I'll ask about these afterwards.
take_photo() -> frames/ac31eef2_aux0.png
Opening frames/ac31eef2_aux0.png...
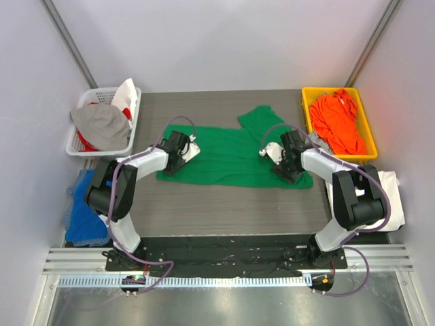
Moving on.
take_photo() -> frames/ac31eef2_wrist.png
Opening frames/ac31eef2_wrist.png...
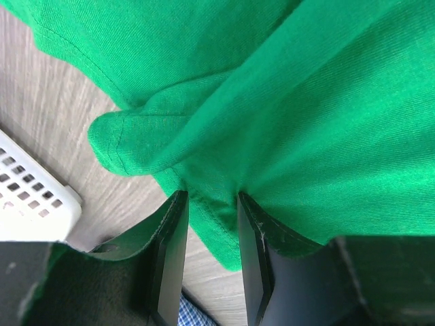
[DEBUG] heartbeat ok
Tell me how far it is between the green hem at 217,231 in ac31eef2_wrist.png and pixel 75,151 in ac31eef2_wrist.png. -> 13.1 centimeters
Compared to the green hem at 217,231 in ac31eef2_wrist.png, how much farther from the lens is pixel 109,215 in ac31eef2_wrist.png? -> 8.0 centimeters
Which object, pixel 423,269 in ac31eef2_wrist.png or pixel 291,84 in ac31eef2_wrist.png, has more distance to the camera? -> pixel 291,84 in ac31eef2_wrist.png
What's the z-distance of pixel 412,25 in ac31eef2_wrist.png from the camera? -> 8.2 centimeters
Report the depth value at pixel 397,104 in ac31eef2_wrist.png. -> 9.8 centimeters
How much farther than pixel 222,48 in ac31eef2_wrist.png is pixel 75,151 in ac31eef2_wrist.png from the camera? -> 9.5 centimeters
